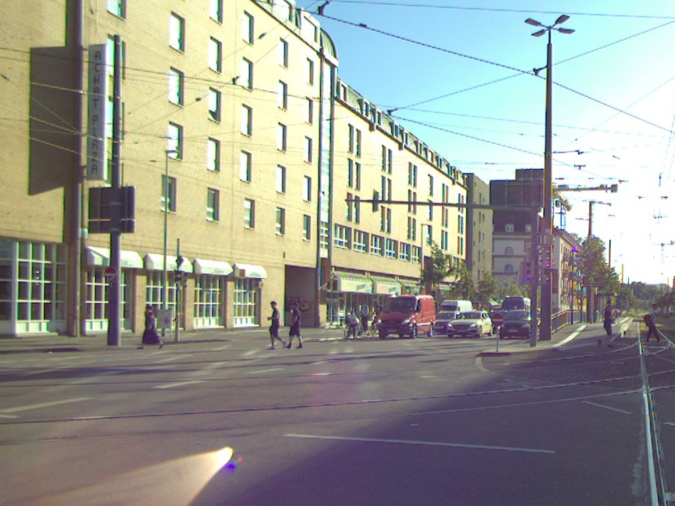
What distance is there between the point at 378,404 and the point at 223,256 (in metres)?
34.2

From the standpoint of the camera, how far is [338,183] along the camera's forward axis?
58.6 metres

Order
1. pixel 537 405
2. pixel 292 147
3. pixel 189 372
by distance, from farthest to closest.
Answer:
pixel 292 147 > pixel 189 372 > pixel 537 405

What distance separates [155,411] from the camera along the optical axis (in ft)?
32.5

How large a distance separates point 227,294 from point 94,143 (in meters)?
13.1

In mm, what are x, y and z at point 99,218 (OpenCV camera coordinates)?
(-10546, -1435, 34749)

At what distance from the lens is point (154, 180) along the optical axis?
125 feet

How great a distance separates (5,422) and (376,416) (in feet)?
14.6

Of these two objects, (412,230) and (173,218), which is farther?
(412,230)

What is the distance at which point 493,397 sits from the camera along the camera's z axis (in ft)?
35.4

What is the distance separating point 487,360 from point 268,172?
3280 centimetres

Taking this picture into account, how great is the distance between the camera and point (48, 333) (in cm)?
3211

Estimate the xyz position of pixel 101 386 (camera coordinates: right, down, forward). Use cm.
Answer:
(-393, 222, 1281)

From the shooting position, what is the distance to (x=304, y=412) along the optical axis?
31.1ft

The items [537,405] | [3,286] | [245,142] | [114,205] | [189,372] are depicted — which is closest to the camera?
[537,405]

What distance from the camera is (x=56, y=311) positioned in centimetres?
3299

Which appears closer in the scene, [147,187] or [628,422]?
[628,422]

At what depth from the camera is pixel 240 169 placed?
150ft

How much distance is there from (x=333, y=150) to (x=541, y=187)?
2836 cm

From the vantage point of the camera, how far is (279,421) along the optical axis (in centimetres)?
901

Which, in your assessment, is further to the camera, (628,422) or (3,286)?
(3,286)

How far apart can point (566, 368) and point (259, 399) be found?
7.47m

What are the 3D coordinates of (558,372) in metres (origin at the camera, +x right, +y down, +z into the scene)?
(4.73, 2.47, 14.42)
